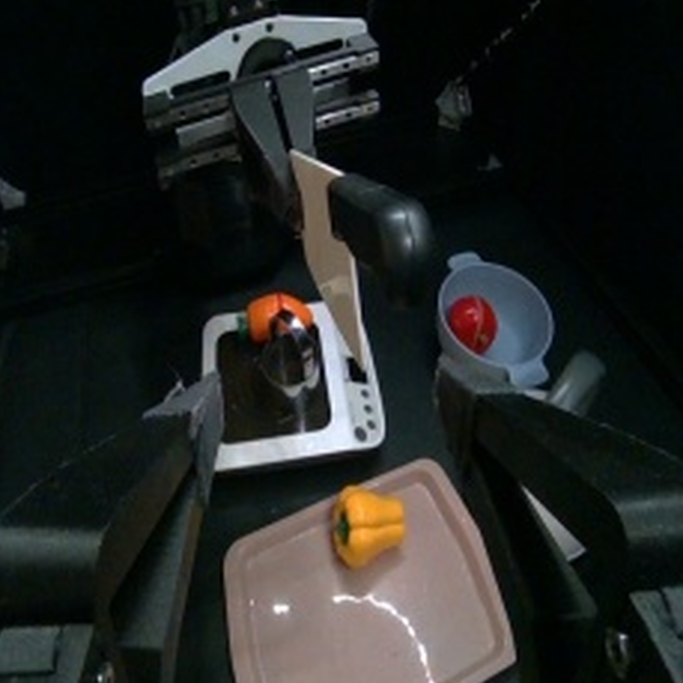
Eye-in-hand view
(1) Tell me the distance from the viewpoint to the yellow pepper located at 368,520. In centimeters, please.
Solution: 38.9 cm
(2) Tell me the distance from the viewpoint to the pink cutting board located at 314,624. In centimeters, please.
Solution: 38.3 cm
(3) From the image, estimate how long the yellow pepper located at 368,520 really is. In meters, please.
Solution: 0.062 m
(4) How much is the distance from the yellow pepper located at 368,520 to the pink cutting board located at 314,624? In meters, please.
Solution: 0.077 m
